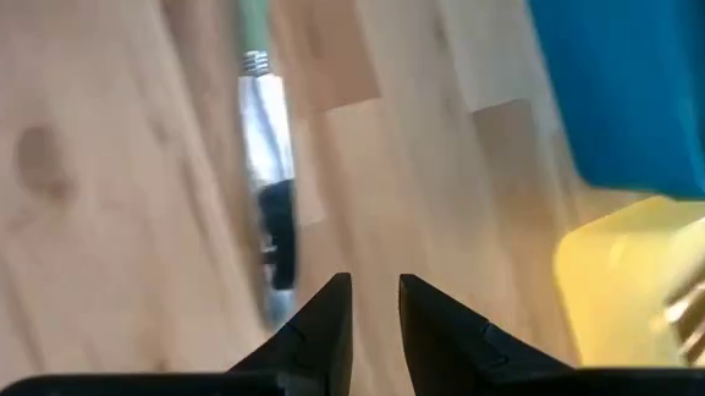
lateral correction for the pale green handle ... left
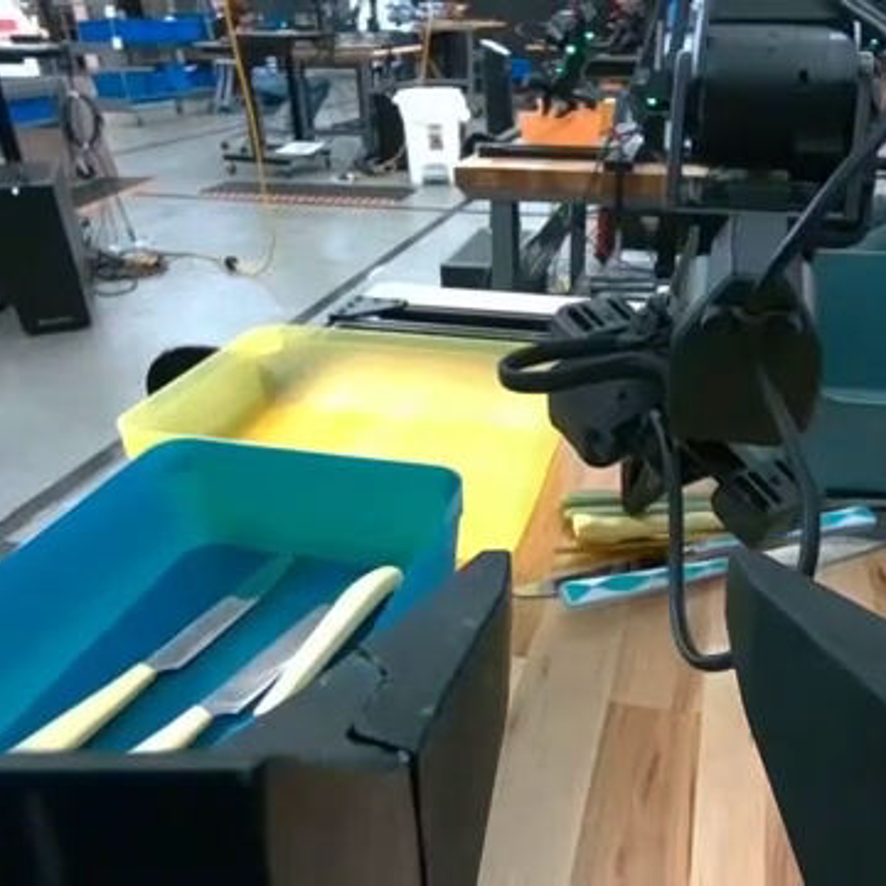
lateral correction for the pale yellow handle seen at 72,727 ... left
